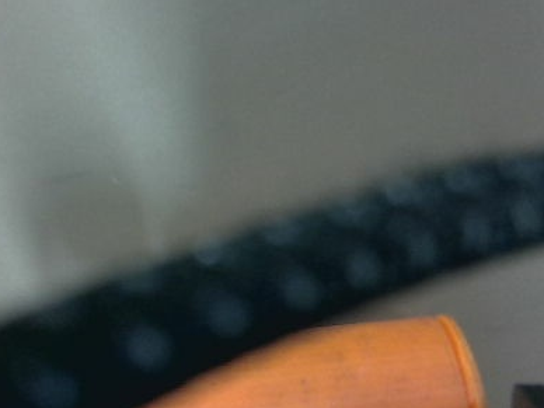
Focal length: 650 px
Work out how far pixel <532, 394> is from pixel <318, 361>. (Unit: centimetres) That's roughly 4.6 cm.
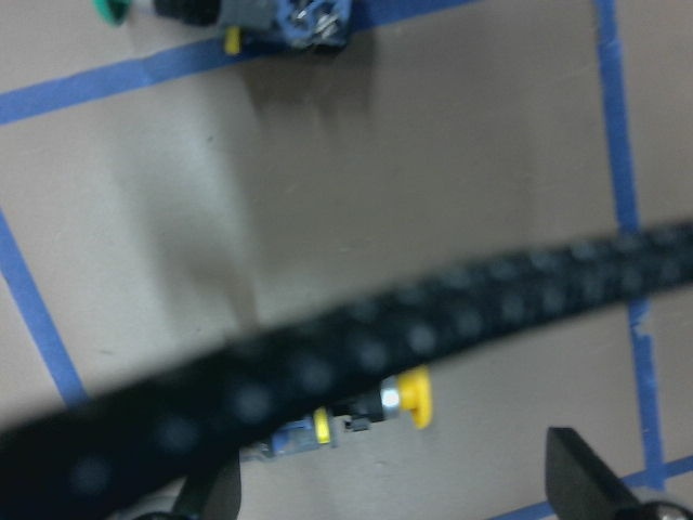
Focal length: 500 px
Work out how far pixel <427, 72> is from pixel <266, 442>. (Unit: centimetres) That's roughly 14.7 cm.
